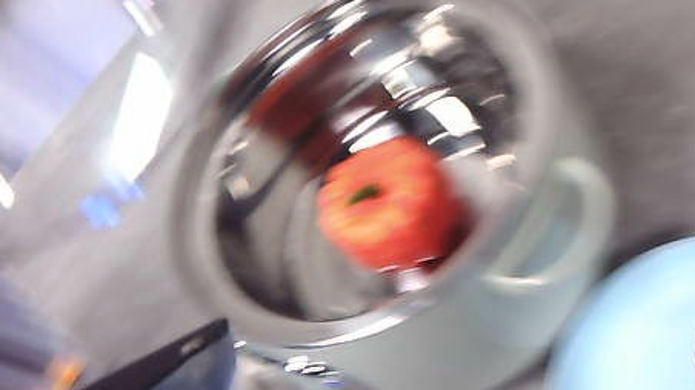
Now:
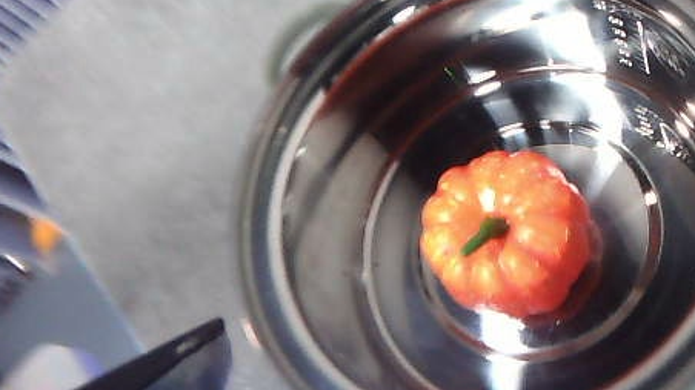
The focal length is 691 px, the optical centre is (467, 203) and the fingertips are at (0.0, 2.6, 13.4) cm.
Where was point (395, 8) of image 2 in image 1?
[286, 55]
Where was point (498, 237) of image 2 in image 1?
[376, 197]
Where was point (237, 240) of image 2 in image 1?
[177, 241]
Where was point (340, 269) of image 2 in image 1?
[275, 260]
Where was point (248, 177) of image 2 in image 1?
[187, 187]
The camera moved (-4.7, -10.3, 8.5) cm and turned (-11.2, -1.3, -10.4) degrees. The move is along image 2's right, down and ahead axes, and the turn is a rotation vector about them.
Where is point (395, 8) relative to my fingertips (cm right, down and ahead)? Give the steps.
Match in image 1: (286, 55)
Lens distortion: small
Corrected for the turn = (286, 55) rotated by (11.2, 1.3, 10.4) degrees = (335, -124)
Disparity in y = -124 - 8 = -132 px
Pixels from centre = -124 - 203 = -327 px
Depth = (focal length * move down - pixels from centre * move ahead) / disparity = (691 * (-10.3) - (-327) * 8.5) / (-132) = (-7117.3 - (-2779.5)) / (-132) = -4337.8 / (-132) = 32.9 cm
Right of the camera = (x - centre x) * depth / focal length = (395 - 467) * 32.9 / 691 = -3.4 cm
Down from the camera = (y - centre y) * depth / focal length = (8 - 203) * 32.9 / 691 = -9.3 cm
From the fingertips = (right, down, depth) - fingertips = (-3.4, -9.3, 32.9) - (0.0, 2.6, 13.4) = (-3.4, -11.9, 19.5) cm
Is that point where the fingertips would close? no
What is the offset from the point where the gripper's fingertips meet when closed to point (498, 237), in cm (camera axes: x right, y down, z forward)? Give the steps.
Match in image 1: (376, 197)
Lens distortion: small
Corrected for the turn = (376, 197) rotated by (11.2, 1.3, 10.4) degrees = (405, 45)
Disparity in y = 45 - 237 = -192 px
Pixels from centre = 45 - 203 = -158 px
Depth = (focal length * move down - pixels from centre * move ahead) / disparity = (691 * (-10.3) - (-158) * 8.5) / (-192) = (-7117.3 - (-1343)) / (-192) = -5774.3 / (-192) = 30.1 cm
Right of the camera = (x - centre x) * depth / focal length = (498 - 467) * 30.1 / 691 = 1.4 cm
Down from the camera = (y - centre y) * depth / focal length = (237 - 203) * 30.1 / 691 = 1.5 cm
From the fingertips = (right, down, depth) - fingertips = (1.4, 1.5, 30.1) - (0.0, 2.6, 13.4) = (1.4, -1.1, 16.7) cm
Is that point where the fingertips would close? no
